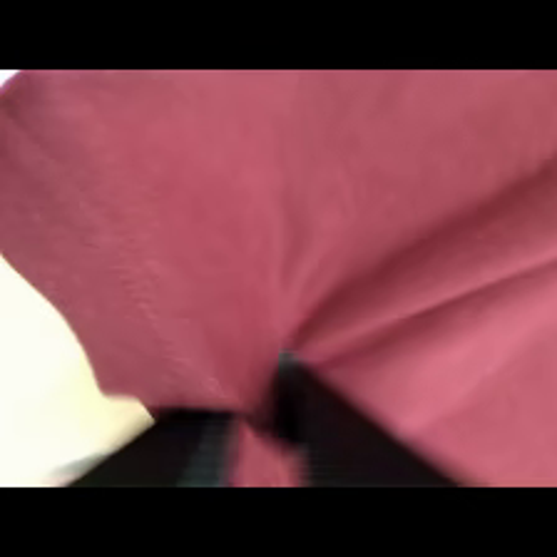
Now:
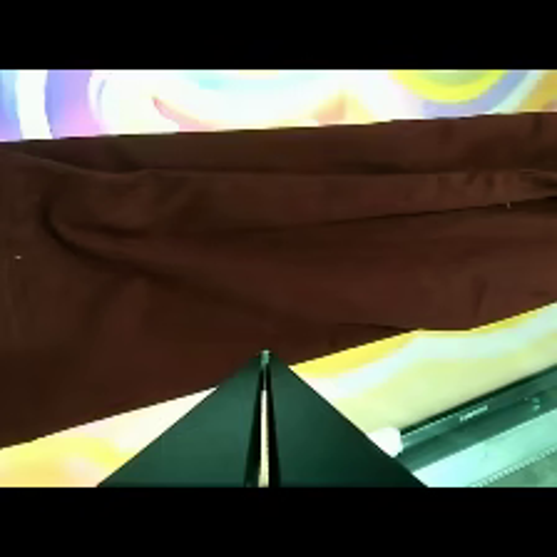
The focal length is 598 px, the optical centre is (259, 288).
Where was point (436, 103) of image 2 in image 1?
out of view
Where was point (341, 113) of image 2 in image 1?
out of view
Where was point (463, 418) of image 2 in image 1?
out of view
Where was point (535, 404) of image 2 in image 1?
out of view
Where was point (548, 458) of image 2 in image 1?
out of view
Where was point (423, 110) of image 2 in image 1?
out of view
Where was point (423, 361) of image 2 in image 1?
out of view
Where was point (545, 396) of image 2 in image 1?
out of view
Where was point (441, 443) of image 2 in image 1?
out of view
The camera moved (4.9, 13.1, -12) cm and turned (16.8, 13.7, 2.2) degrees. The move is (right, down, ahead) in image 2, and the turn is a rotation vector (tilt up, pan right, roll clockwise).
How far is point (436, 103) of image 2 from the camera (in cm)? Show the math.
Match in image 1: out of view, so can't triangulate
Depth: about 39.2 cm
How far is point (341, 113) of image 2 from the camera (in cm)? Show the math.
Match in image 1: out of view, so can't triangulate
Depth: about 37.1 cm
